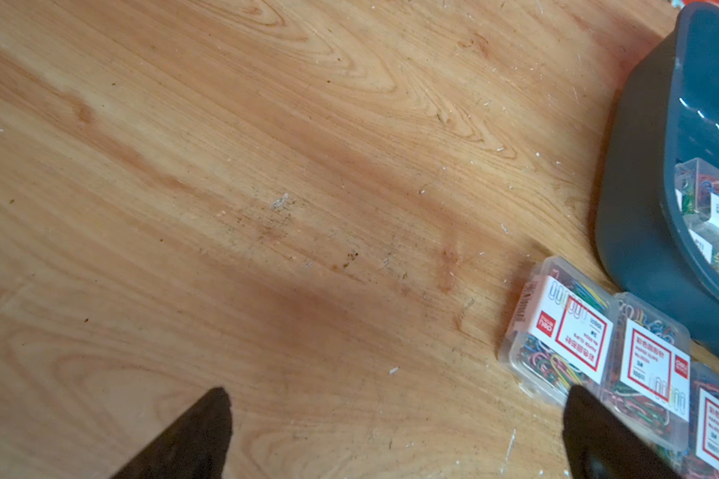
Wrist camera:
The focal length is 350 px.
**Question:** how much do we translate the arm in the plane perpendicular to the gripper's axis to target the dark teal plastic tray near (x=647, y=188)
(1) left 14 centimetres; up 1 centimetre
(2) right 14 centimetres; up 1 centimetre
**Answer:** 2

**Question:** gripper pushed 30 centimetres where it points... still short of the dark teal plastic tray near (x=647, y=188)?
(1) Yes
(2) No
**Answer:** 2

